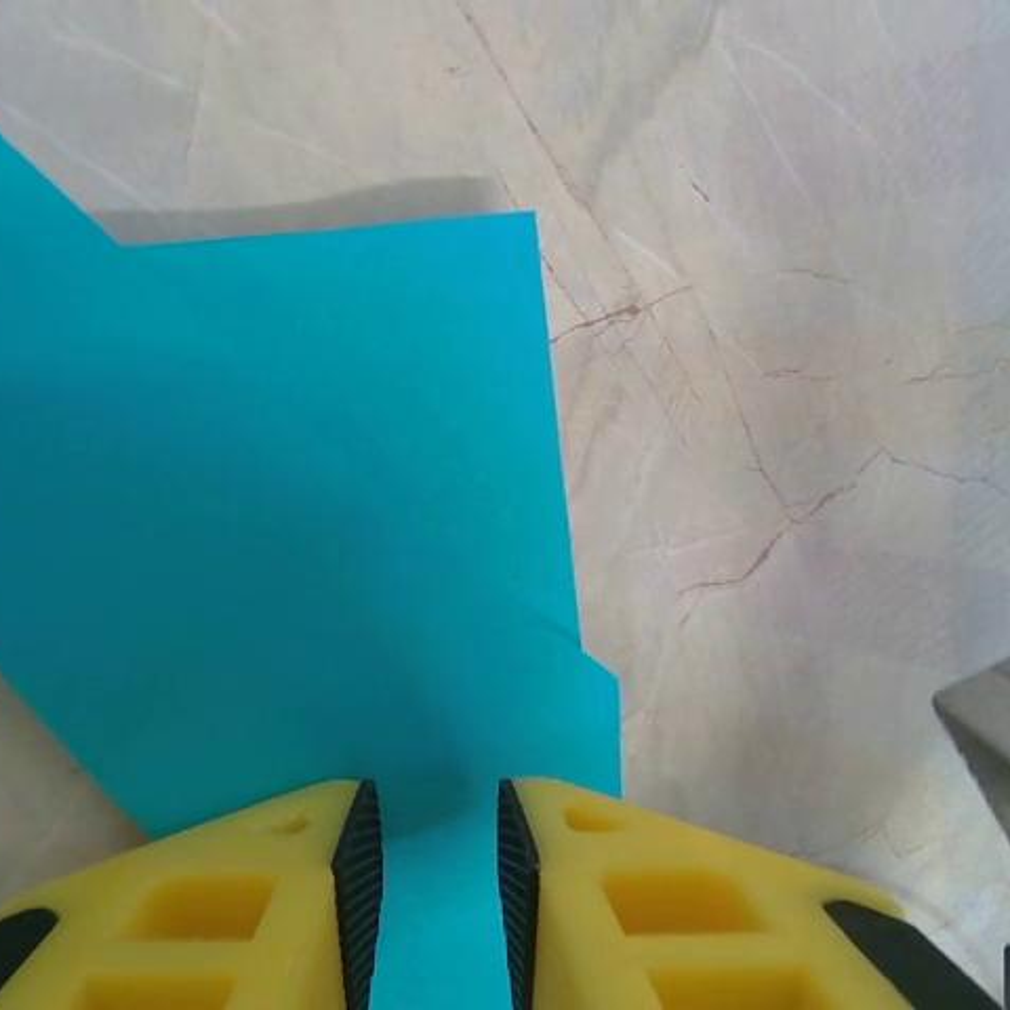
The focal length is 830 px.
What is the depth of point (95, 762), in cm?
7.5
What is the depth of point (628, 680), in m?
0.123
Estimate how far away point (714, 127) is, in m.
0.122
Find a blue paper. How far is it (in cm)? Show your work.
Pixel: (245, 604)
Edge pixels: (28, 698), (507, 219)
Size in pixels = sqrt((507 - 28)**2 + (698 - 219)**2) = 677 px
True size ~ 6.9 cm
Distance from the camera = focal length * true size / size in pixels = 830 * 6.9 / 677 = 8.5 cm
